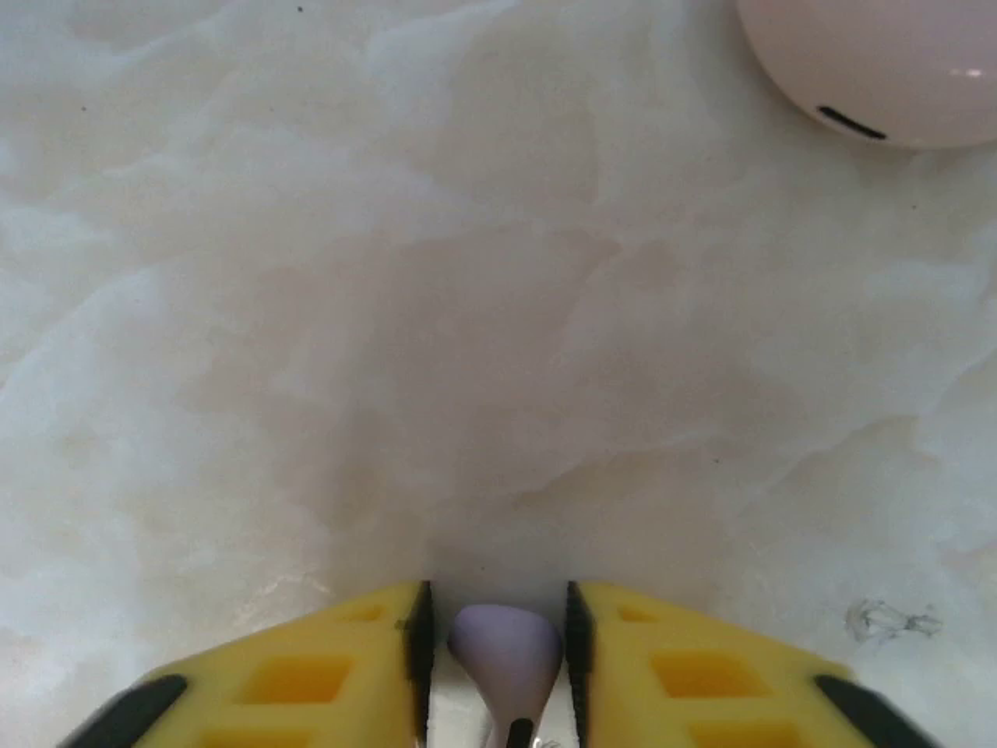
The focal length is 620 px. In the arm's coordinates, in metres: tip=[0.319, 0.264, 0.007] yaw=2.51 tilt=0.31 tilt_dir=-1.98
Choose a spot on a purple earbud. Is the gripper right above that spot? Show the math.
Purple earbud: pixel (502, 639)
Going straight down, the gripper lands at: (502, 612)
Gap right in the image ≈ 0.000 m
Gap up in the image ≈ -0.003 m
Image right, in the arm's axes = (cos(yaw), sin(yaw)) = (cos(2.51), sin(2.51)) = (-0.807, 0.590)
Image up, in the arm's axes = (-sin(yaw), cos(yaw)) = (-0.590, -0.807)
Move = gap right * image right + gap up * image up = 0.000 * (-0.807, 0.590) + (-0.003) * (-0.590, -0.807) = (0.002, 0.002) m
Goal = tip + move = (0.319, 0.264) + (0.002, 0.002) = (0.321, 0.266) m
Length of the move = sqrt(0.002^2 + 0.002^2) = 0.003 m
Lined up (within 0.02 m)? 0.003 < 0.02, so yes
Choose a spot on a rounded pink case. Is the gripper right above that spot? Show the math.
Rounded pink case: pixel (888, 70)
Going straight down, the gripper lands at: (502, 612)
Gap right in the image ≈ 0.042 m
Gap up in the image ≈ 0.072 m
Image right, in the arm's axes = (cos(yaw), sin(yaw)) = (cos(2.51), sin(2.51)) = (-0.807, 0.590)
Image up, in the arm's axes = (-sin(yaw), cos(yaw)) = (-0.590, -0.807)
Move = gap right * image right + gap up * image up = 0.042 * (-0.807, 0.590) + 0.072 * (-0.590, -0.807) = (-0.076, -0.033) m
Goal = tip + move = (0.319, 0.264) + (-0.076, -0.033) = (0.243, 0.231) m
Length of the move = sqrt((-0.076)^2 + (-0.033)^2) = 0.083 m
Lined up (within 0.02 m)? 0.083 >= 0.02, so no
